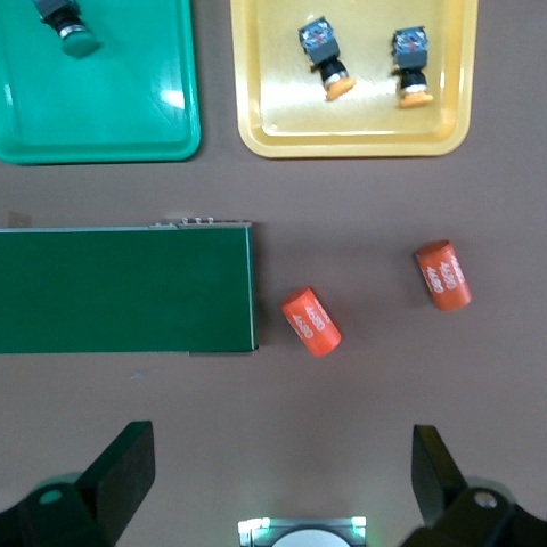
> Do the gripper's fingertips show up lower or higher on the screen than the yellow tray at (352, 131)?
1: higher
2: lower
2
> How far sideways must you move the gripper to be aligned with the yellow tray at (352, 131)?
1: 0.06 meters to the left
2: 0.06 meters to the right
2
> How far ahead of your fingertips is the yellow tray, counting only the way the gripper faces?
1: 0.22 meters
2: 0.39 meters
2
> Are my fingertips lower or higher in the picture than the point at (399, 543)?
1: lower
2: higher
2
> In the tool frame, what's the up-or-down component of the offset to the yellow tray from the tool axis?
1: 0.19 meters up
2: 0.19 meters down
1
